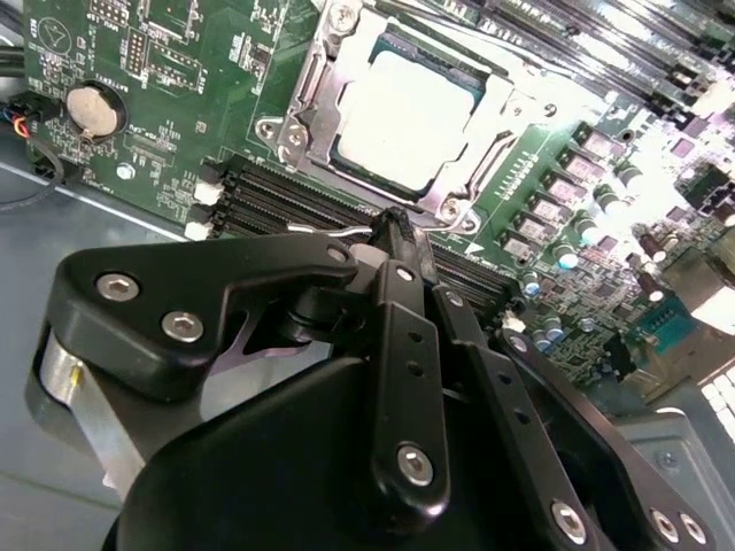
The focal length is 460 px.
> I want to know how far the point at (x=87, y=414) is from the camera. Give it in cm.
The camera is 7.3 cm from the point at (x=87, y=414).
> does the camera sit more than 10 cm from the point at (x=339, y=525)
no
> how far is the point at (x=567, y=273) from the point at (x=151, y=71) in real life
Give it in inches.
~7.8 in
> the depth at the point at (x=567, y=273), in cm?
The camera is 21.3 cm from the point at (x=567, y=273).
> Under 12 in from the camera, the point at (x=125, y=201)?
yes
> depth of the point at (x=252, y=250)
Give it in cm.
Roughly 10.0 cm.
